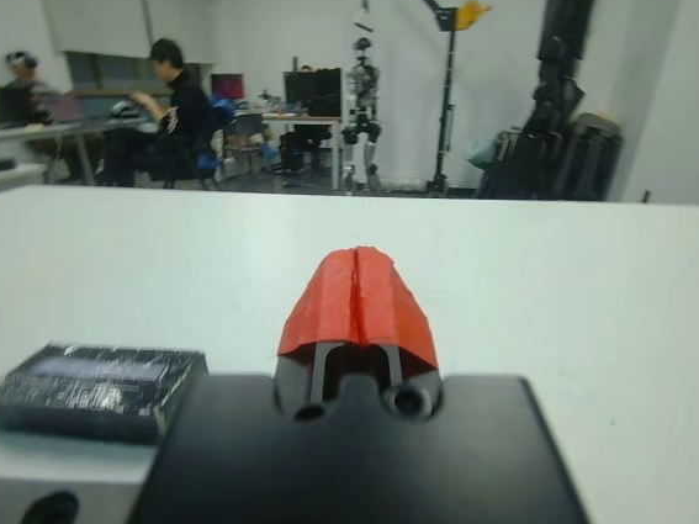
Operator: Please give distance of the surface at <327, 236> from the low black block at pixel <93, 391>. A rough figure will do.
Robot: around 0.3 m
Operator: Please give distance of the surface at <109, 12> from the surface at <663, 321>. A rough figure will do.
Robot: around 4.5 m
Operator: Please give distance of the surface at <666, 47> from the surface at <519, 68>. A rough figure will do.
Robot: around 1.0 m
Operator: Please give distance of the surface at <303, 176> from the surface at <514, 61>. A rough figure will do.
Robot: around 2.1 m
Operator: what is distance of the surface at <327, 236> to the camera
A rough figure will do.
Robot: around 0.5 m
Operator: So how far away from us is the low black block at pixel <93, 391> in this picture? A rough figure will do.
Robot: around 0.2 m
Operator: So how far away from us is the surface at <663, 321> in this picture? A rough figure will do.
Robot: around 0.3 m
